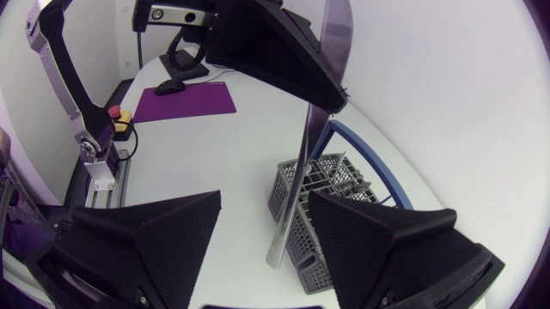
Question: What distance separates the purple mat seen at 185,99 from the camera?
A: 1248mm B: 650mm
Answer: B

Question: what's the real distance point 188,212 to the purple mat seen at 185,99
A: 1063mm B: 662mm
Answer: B

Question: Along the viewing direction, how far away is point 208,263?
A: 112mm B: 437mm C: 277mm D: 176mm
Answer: C

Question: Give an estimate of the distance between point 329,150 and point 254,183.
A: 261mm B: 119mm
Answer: A

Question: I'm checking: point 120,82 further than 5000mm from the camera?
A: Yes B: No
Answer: B

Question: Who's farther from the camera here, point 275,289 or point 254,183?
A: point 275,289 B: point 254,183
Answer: B

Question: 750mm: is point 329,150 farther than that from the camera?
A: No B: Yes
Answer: A

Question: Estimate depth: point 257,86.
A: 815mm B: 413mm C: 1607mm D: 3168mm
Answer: A

